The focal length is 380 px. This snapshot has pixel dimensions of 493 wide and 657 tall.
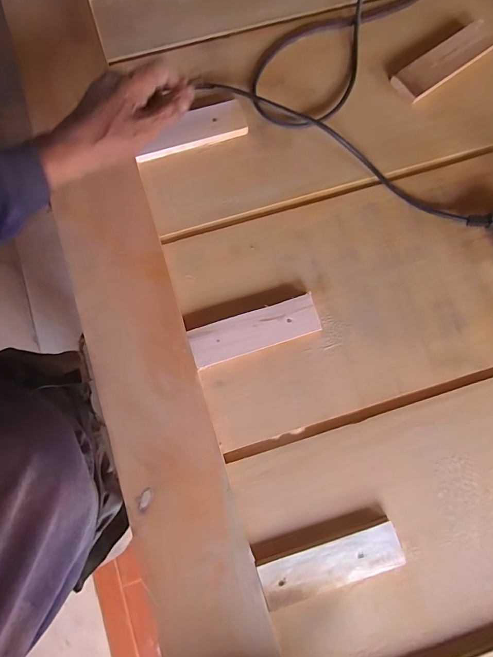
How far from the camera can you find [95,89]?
362mm

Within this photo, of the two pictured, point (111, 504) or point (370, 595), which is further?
point (111, 504)

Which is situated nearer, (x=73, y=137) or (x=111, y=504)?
(x=73, y=137)

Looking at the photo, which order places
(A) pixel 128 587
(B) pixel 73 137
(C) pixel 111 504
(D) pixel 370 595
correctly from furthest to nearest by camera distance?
1. (A) pixel 128 587
2. (C) pixel 111 504
3. (D) pixel 370 595
4. (B) pixel 73 137

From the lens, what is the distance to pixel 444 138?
0.511m

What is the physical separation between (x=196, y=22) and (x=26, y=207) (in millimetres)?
369

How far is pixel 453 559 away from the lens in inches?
17.05

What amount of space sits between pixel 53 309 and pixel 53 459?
116.3 cm

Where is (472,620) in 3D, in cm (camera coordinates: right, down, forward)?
(23.3, 30.1, 42.1)

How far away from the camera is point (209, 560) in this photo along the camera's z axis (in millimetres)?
405

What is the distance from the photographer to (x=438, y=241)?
48.7 centimetres

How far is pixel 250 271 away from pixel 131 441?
23.8cm

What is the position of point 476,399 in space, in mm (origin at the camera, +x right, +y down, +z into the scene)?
(263, 81, 458)

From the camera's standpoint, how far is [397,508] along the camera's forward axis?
440 mm

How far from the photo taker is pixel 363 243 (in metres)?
0.482

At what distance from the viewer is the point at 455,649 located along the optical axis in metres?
0.412

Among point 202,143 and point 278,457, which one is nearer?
point 278,457

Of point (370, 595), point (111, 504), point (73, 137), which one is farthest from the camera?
point (111, 504)

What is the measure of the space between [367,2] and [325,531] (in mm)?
691

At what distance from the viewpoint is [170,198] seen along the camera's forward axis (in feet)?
1.553

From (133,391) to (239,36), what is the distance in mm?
499

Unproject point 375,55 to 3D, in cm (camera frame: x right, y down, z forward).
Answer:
(17.4, -37.2, 52.0)

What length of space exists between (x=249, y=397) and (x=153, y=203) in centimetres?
26.5
